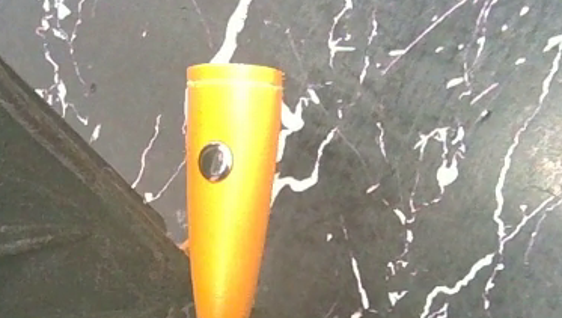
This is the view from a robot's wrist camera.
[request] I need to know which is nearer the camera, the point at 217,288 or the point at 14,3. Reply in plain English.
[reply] The point at 217,288 is nearer the lens.
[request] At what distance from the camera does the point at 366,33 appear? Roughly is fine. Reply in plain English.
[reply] Close to 22 cm.
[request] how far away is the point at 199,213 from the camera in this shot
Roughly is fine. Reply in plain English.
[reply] Somewhere near 11 cm.
